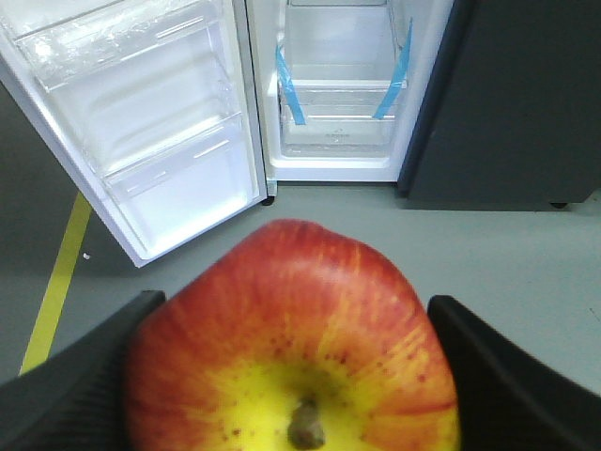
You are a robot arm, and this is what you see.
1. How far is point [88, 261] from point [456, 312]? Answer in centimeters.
about 128.2cm
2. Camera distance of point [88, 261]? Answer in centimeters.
about 123.8cm
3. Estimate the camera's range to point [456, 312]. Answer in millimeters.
about 107mm
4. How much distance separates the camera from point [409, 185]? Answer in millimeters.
about 1217mm
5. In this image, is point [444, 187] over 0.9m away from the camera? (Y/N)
Y
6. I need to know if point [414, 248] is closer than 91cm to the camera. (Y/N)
N
